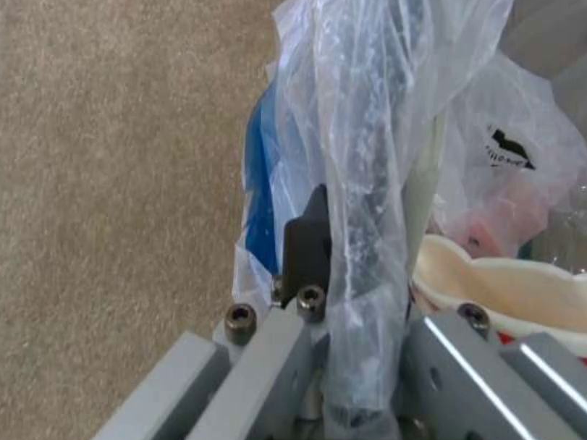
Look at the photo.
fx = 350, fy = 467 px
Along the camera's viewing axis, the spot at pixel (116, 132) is 335 mm out.
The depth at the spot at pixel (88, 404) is 279 mm.
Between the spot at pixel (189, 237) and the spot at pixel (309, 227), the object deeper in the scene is the spot at pixel (189, 237).
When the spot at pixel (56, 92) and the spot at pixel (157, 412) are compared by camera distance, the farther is the spot at pixel (56, 92).
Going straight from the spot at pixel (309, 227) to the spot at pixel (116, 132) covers 282 mm.
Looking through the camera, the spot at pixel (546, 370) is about 75 mm away.
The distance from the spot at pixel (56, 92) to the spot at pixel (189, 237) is 168 mm.
